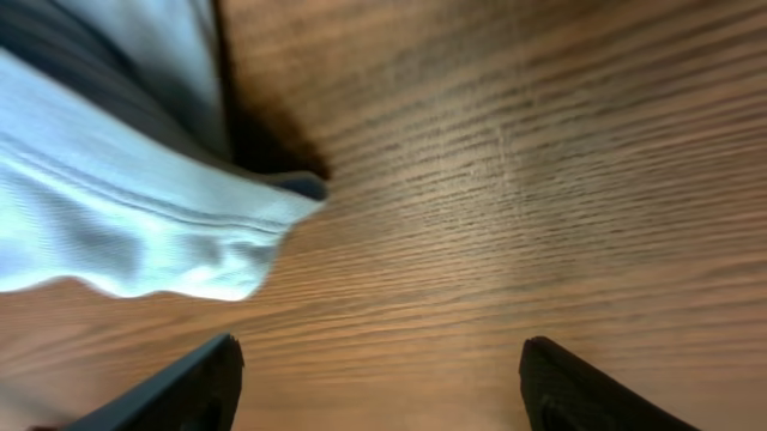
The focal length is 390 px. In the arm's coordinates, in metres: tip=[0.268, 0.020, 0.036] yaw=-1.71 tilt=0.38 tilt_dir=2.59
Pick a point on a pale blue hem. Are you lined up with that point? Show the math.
Pale blue hem: pixel (120, 205)
Going straight down, the gripper lands at: (402, 224)
Gap right in the picture ≈ -0.065 m
Gap up in the picture ≈ 0.029 m
Picture right, in the arm's axes = (cos(yaw), sin(yaw)) = (cos(-1.71), sin(-1.71)) = (-0.139, -0.990)
Picture up, in the arm's axes = (-sin(yaw), cos(yaw)) = (0.990, -0.139)
Move = gap right * picture right + gap up * picture up = -0.065 * (-0.139, -0.990) + 0.029 * (0.990, -0.139) = (0.038, 0.060) m
Goal = tip + move = (0.268, 0.020) + (0.038, 0.060) = (0.306, 0.080) m
Length of the move = sqrt(0.038^2 + 0.060^2) = 0.071 m
Lined up (within 0.02 m)? 0.071 >= 0.02, so no
